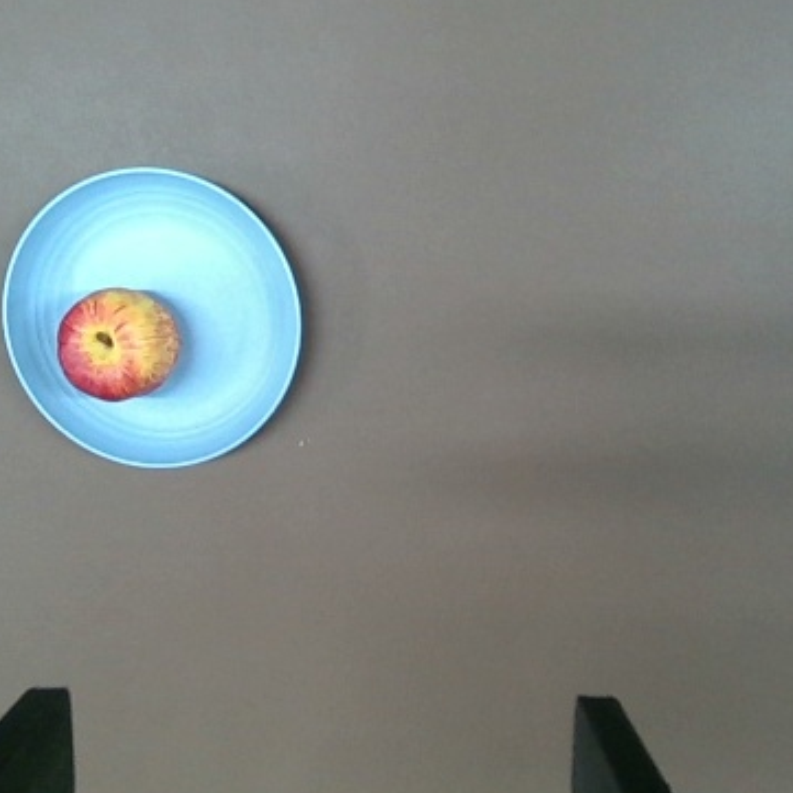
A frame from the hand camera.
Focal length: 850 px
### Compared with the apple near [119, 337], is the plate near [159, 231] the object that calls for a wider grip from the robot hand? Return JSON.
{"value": "yes"}

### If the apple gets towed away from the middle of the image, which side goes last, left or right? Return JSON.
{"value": "right"}

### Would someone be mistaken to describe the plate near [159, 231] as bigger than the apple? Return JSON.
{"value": "no"}

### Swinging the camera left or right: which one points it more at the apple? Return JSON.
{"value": "left"}

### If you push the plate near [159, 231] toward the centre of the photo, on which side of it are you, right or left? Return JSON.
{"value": "left"}

